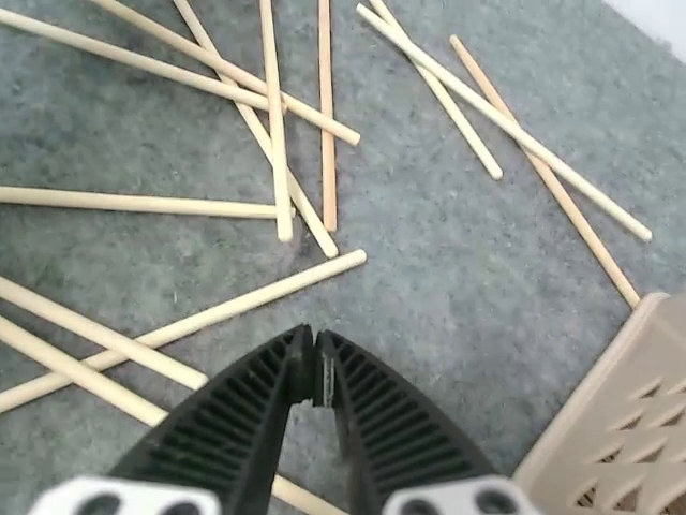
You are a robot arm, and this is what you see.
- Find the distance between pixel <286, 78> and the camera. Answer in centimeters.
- 27.0 cm
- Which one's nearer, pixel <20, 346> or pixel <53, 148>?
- Pixel <20, 346>
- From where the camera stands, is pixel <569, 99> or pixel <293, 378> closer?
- Pixel <293, 378>
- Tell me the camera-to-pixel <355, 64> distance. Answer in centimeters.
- 28.7 cm
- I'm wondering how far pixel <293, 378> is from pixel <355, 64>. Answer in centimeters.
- 22.1 cm
